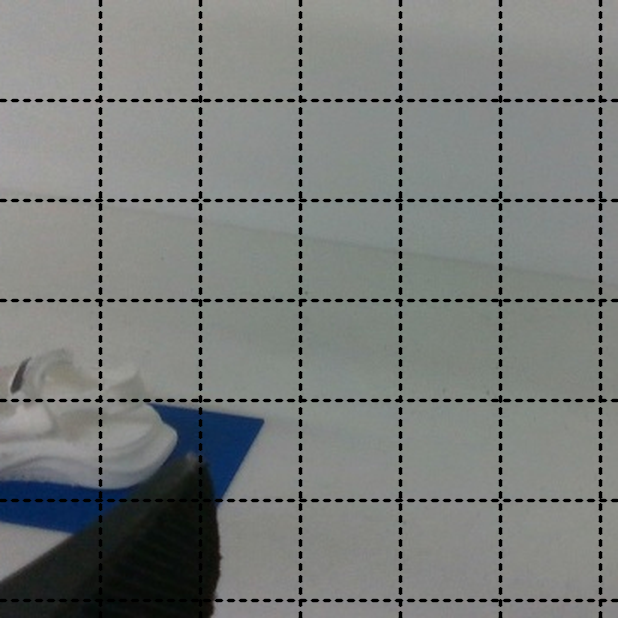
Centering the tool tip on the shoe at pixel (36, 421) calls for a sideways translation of 17 cm to the left.
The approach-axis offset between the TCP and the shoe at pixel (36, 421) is 21 cm.
